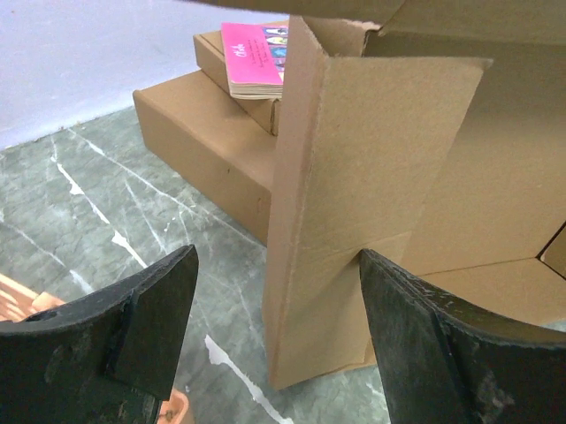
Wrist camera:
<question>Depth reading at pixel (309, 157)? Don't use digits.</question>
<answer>one hundred five millimetres</answer>
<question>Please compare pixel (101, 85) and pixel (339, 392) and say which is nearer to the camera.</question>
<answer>pixel (339, 392)</answer>
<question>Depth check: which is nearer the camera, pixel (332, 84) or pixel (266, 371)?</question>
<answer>pixel (332, 84)</answer>
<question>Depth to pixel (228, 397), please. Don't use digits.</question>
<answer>two hundred five millimetres</answer>
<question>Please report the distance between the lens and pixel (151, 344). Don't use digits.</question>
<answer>ninety-nine millimetres</answer>
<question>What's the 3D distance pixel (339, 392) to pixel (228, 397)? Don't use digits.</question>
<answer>sixty-eight millimetres</answer>
